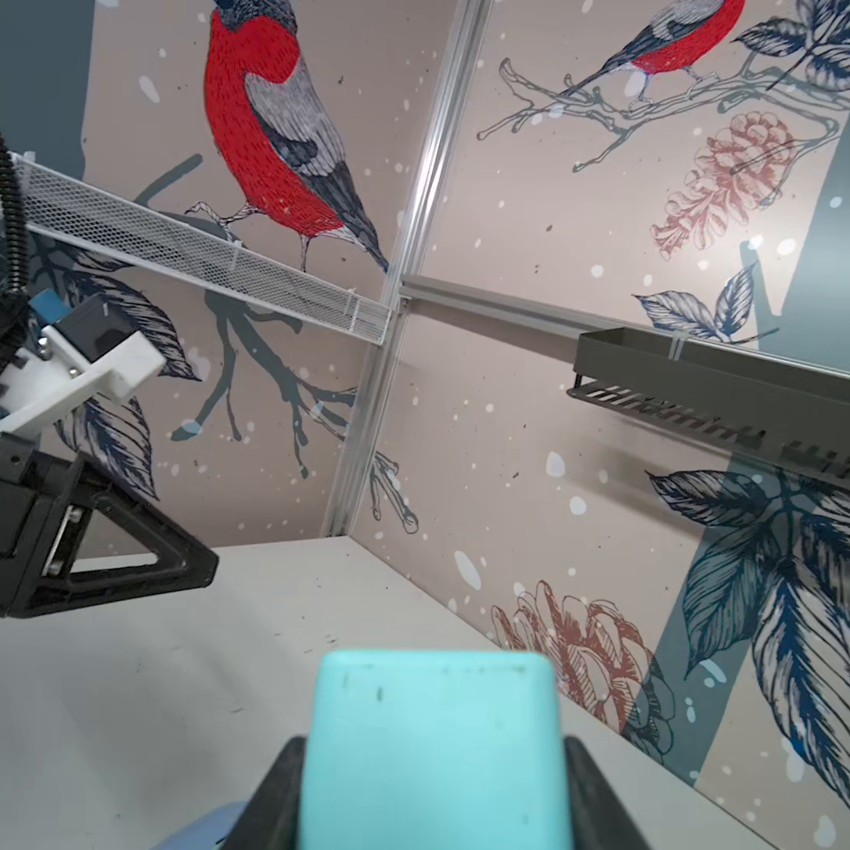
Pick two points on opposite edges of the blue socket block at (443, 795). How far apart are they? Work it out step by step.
True span ≈ 3.9 cm
Edges: (301, 795), (567, 795)
Span in the image = 567 - 301 = 266 px
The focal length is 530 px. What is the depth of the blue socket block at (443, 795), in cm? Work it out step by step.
Distance from the camera = focal length × true span / span in the image = 530 × 3.9 / 266 = 7.8 cm
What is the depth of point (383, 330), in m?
0.82
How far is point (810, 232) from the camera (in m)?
0.56
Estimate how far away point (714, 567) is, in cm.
60.4
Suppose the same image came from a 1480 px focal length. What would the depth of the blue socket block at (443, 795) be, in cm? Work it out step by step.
Distance from the camera = focal length × true span / span in the image = 1480 × 3.9 / 266 = 21.7 cm
